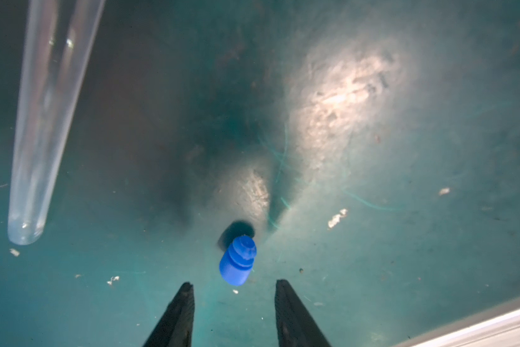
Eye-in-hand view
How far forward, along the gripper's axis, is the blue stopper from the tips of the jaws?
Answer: 0.9 cm
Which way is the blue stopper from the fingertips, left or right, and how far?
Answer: 0.3 cm right
